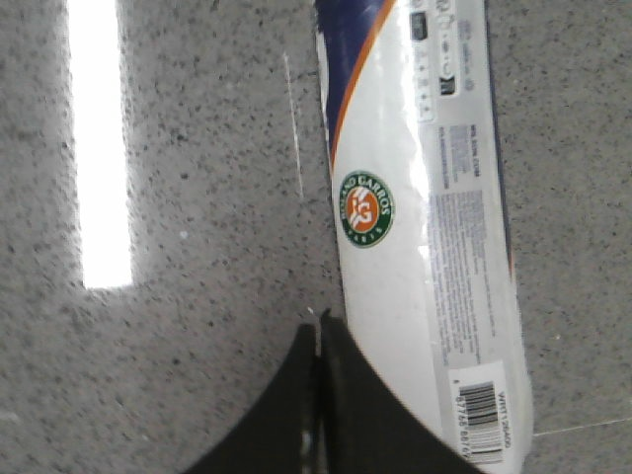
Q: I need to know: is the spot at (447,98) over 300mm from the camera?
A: no
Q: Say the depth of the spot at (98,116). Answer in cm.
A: roughly 21.9cm
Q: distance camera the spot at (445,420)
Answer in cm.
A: roughly 18.3cm
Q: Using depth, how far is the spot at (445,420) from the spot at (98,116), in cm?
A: roughly 19.3cm
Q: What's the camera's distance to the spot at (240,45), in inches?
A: roughly 9.2in
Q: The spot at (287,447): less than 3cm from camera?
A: no
